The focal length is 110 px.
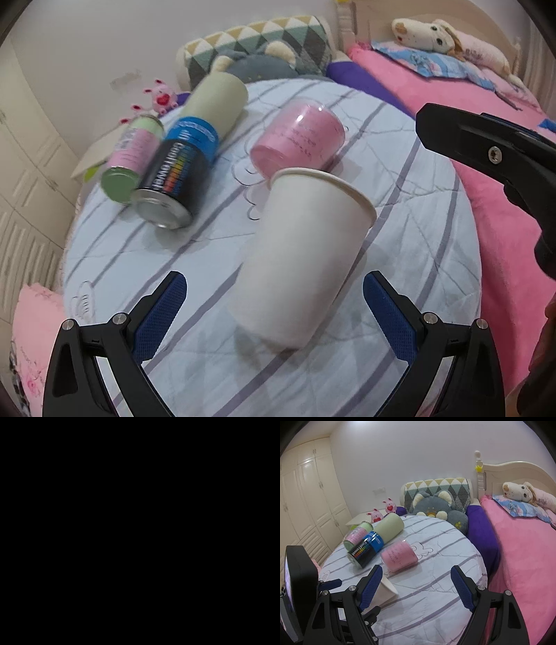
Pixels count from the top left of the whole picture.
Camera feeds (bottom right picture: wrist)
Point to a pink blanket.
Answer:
(521, 559)

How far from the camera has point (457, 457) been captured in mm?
762

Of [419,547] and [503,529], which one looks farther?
[503,529]

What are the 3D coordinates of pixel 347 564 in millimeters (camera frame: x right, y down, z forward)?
(-231, 87, 298)

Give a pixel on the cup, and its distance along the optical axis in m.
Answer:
(388,587), 0.156 m

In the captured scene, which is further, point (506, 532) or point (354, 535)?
point (506, 532)

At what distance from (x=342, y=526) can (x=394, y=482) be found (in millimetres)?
1364

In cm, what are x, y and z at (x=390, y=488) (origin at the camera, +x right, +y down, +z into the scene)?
(-34.4, -65.6, 126.2)

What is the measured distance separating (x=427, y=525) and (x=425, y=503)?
54.7 centimetres

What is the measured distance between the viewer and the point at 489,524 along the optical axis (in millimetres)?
558

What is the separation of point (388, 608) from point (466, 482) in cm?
107.3

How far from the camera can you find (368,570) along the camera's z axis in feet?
0.872

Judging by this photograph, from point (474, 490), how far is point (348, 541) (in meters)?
1.169

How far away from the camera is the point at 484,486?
0.834 meters

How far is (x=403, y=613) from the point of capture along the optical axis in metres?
0.157

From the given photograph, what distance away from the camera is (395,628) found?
5.22 inches

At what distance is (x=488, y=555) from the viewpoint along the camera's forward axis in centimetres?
43.8

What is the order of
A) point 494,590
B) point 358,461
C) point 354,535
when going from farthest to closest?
point 358,461 > point 494,590 > point 354,535

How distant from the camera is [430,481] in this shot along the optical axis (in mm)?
969
